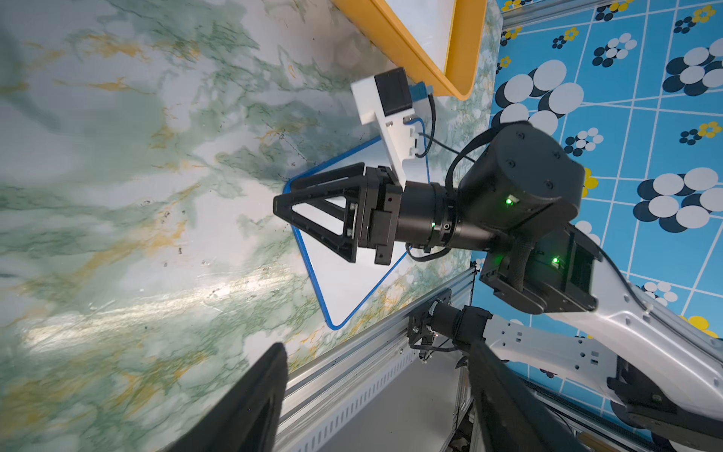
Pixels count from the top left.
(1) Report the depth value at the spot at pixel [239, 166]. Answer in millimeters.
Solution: about 233 millimeters
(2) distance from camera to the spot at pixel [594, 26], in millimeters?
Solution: about 656 millimeters
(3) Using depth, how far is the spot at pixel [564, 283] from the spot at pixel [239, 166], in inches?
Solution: about 11.8 inches
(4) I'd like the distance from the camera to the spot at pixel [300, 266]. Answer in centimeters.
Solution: about 30.2 centimeters
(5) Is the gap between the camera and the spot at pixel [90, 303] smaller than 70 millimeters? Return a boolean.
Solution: false
